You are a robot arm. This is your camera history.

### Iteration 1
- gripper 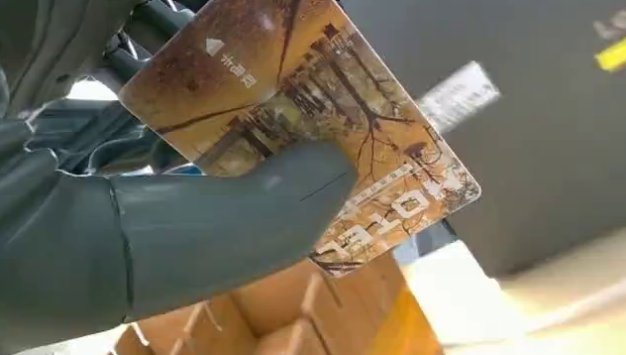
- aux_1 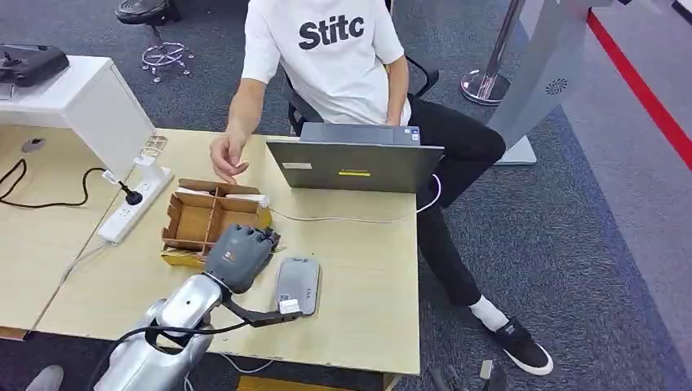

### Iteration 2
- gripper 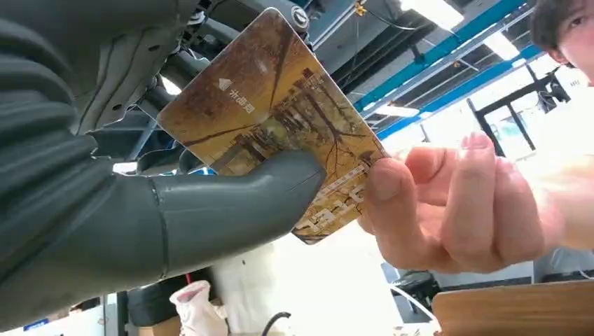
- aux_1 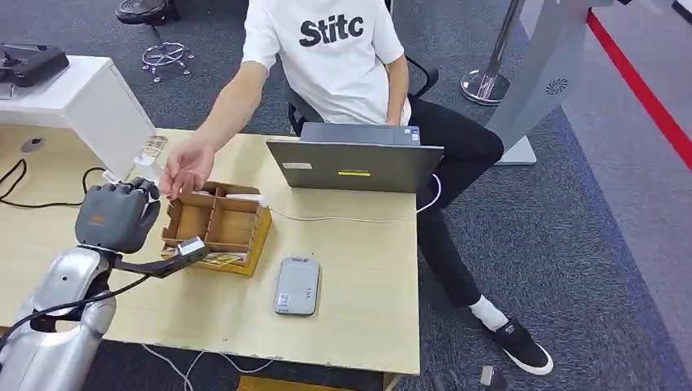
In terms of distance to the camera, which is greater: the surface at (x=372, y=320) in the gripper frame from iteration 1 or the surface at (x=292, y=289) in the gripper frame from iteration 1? the surface at (x=292, y=289) in the gripper frame from iteration 1
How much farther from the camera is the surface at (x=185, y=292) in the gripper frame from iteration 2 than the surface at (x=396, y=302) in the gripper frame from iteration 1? 19.3 inches
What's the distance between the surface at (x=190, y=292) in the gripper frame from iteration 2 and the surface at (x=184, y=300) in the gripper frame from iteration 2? approximately 0.9 inches
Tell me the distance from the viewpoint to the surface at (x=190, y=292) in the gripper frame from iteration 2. approximately 29.3 inches
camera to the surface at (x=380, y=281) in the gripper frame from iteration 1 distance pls approximately 9.8 inches
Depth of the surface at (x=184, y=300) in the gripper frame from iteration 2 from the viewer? approximately 29.1 inches
